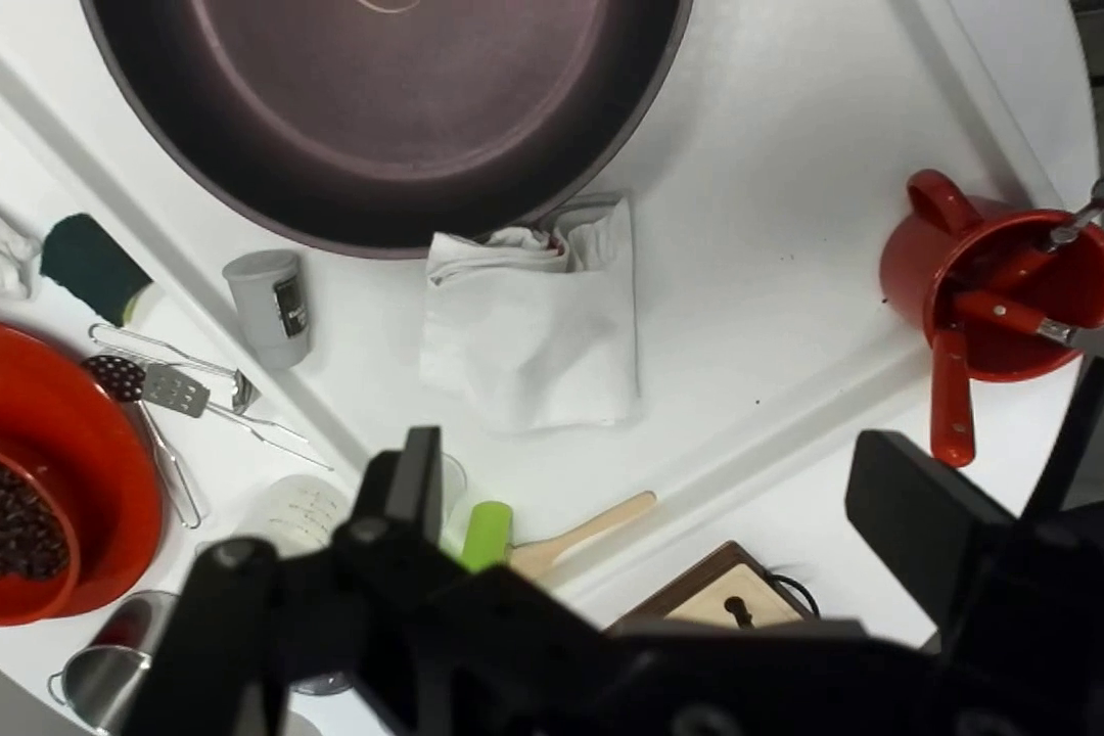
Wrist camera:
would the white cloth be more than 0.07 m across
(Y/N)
Y.
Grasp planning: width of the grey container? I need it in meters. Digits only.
0.043
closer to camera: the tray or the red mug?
red mug
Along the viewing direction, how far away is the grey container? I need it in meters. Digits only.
0.468
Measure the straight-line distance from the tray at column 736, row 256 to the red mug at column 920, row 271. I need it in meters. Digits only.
0.101
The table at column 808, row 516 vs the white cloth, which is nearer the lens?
white cloth
